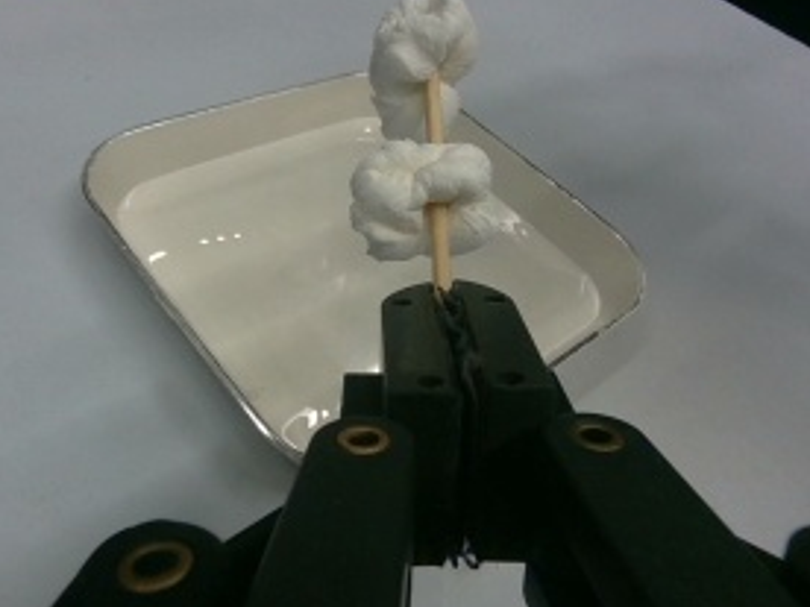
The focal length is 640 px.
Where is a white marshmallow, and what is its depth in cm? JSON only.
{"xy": [427, 30], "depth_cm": 13.7}
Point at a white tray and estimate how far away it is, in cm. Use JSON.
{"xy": [215, 186], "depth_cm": 23.3}
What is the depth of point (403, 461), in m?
0.069
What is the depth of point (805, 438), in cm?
21.1
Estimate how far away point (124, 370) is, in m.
0.180
